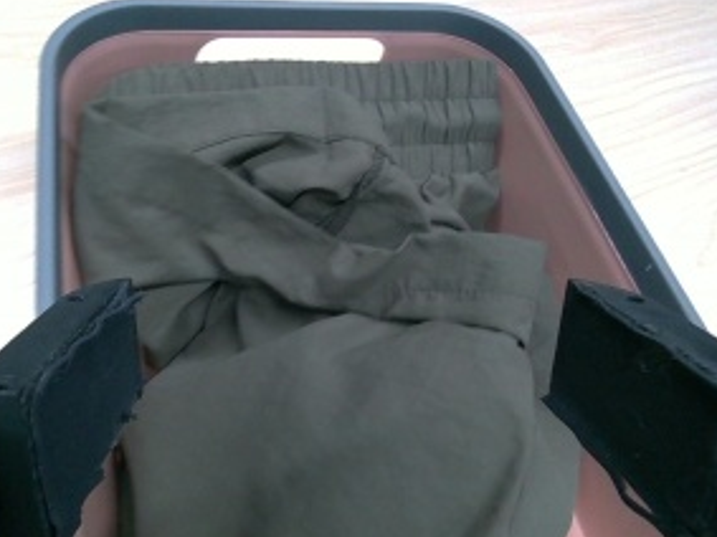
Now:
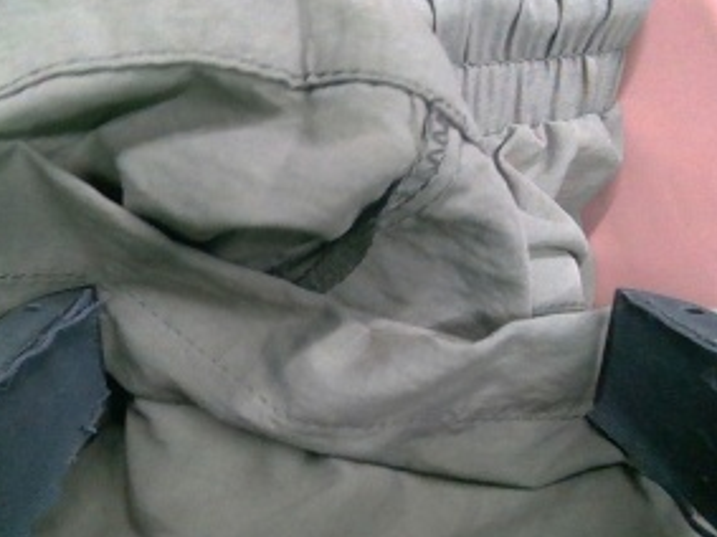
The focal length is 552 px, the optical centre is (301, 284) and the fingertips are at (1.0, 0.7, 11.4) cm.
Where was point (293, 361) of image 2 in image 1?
[320, 266]
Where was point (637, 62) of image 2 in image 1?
[502, 154]
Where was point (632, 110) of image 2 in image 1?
[503, 176]
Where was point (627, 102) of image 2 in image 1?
[500, 171]
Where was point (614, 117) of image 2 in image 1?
[492, 176]
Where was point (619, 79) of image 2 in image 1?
[491, 158]
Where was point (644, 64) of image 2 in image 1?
[507, 156]
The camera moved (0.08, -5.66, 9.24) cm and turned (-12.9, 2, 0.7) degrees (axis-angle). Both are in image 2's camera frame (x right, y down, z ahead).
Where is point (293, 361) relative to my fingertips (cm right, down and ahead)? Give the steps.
In image 1: (320, 266)
Lens distortion: small
Corrected for the turn = (320, 266) rotated by (12.9, -2, -0.7) degrees = (300, 138)
Shift in y = 138 − 361 = -223 px
Pixels from centre = 138 − 284 = -146 px
Depth = (focal length × move down − pixels from centre × move ahead) ÷ shift = (552 × (-5.66) − (-146) × 9.24) ÷ (-223) = (-3124.32 − (-1349.04)) ÷ (-223) = -1775.28 ÷ (-223) = 8.0 cm
Right of the camera = (x − centre x) × depth ÷ focal length = (293 − 301) × 8.0 ÷ 552 = -0.1 cm
Down from the camera = (y − centre y) × depth ÷ focal length = (361 − 284) × 8.0 ÷ 552 = 1.1 cm
Offset = (right, down, depth) − fingertips = (-0.1, 1.1, 8.0) − (1.0, 0.7, 11.4) = (-1.1, 0.4, -3.4) cm
Between the fingers? maybe
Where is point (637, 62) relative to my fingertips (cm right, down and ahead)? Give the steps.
In image 1: (502, 154)
Lens distortion: small
Corrected for the turn = (502, 154) rotated by (12.9, -2, -0.7) degrees = (494, 13)
Shift in x = 494 − 637 = -143 px
Pixels from centre = 494 − 301 = 193 px
Depth = (focal length × move right − pixels from centre × move ahead) ÷ shift = (552 × 0.08 − 193 × 9.24) ÷ (-143) = (44.16 − 1783.32) ÷ (-143) = -1739.16 ÷ (-143) = 12.2 cm
Right of the camera = (x − centre x) × depth ÷ focal length = (637 − 301) × 12.2 ÷ 552 = 7.4 cm
Down from the camera = (y − centre y) × depth ÷ focal length = (62 − 284) × 12.2 ÷ 552 = -4.9 cm
Offset = (right, down, depth) − fingertips = (7.4, -4.9, 12.2) − (1.0, 0.7, 11.4) = (6.4, -5.6, 0.8) cm
Between the fingers? no
